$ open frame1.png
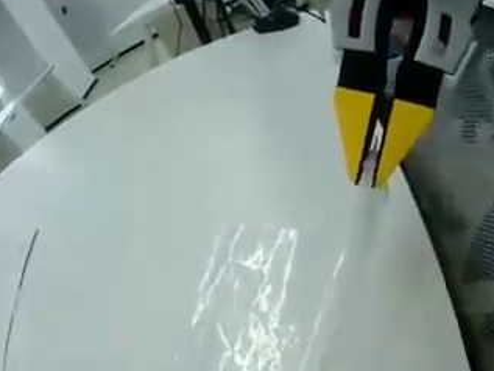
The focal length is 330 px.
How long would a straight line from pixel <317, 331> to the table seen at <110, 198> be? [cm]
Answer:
Somewhere around 36.9 centimeters.
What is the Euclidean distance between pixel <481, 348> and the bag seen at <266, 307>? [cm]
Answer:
approx 17.6 centimeters
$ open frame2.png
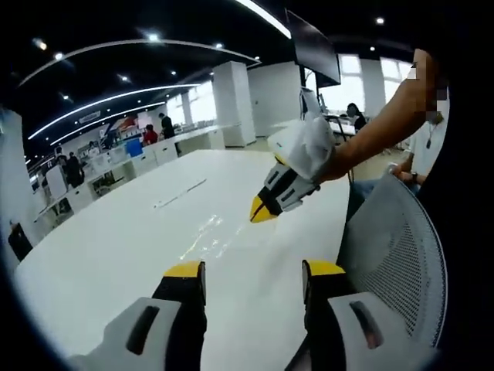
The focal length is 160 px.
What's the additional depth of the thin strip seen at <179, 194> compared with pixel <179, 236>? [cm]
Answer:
I'd say 23.5 centimeters.
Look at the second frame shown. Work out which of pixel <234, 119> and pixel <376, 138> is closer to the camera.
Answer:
Pixel <376, 138> sits closer.
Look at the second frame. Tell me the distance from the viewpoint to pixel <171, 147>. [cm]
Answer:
It's 233.7 centimeters away.
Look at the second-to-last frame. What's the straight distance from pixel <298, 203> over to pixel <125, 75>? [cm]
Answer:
~383.9 centimeters
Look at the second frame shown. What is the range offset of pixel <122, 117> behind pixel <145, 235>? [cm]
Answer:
Pixel <122, 117> is farther by 350.7 centimeters.
